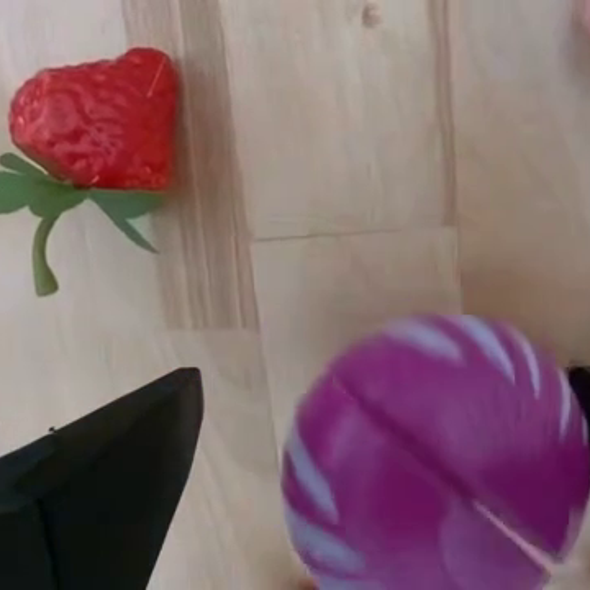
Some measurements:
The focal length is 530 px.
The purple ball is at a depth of 7.7 centimetres.
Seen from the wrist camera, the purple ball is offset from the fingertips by 0.5 centimetres to the right.
